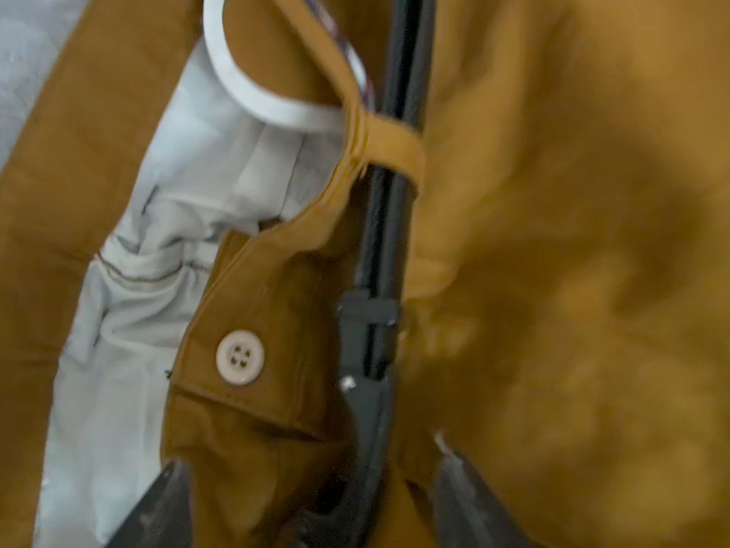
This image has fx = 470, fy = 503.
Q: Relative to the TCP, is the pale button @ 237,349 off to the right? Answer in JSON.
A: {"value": false}
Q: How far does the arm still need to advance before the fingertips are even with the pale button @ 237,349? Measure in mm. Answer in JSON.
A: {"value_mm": 46}
